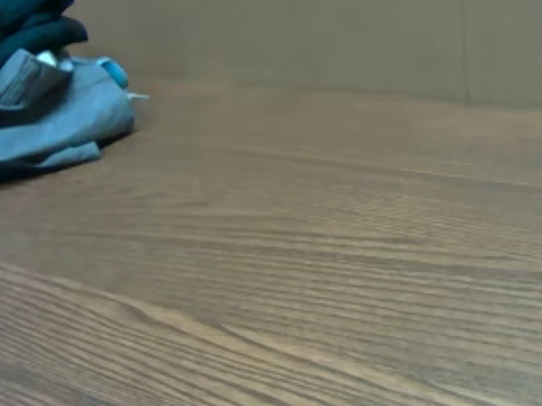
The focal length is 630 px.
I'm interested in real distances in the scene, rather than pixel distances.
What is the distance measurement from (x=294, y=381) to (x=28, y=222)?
31.0cm

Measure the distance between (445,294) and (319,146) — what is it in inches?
9.79

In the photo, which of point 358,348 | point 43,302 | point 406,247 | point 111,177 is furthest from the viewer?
point 111,177

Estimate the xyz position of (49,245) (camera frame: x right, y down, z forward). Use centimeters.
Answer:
(-16.4, 3.3, 52.3)

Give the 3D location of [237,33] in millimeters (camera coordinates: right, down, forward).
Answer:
(-34, -196, 756)

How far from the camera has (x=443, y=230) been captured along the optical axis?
0.437 m

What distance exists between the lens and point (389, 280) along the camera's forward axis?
1.316ft

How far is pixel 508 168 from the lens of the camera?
1.620 feet

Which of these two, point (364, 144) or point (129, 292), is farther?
point (364, 144)

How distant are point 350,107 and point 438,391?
0.400 m

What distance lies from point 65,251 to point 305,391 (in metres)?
0.251

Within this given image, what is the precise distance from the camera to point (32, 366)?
1.316 ft

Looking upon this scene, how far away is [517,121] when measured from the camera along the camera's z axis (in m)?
0.566

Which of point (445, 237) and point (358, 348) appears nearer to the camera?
point (358, 348)

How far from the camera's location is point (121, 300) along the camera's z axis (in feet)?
1.449

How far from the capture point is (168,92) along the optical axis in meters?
0.796

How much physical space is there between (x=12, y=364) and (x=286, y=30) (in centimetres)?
45.2

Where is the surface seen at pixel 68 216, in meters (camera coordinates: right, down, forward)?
(-0.160, 0.011, 0.559)

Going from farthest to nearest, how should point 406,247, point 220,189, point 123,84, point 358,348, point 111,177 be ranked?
point 123,84 → point 111,177 → point 220,189 → point 406,247 → point 358,348

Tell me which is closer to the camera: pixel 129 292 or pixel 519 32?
pixel 129 292

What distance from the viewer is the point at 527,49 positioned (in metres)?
0.563

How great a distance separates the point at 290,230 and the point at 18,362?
191 mm

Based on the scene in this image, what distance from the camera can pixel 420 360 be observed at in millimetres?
335
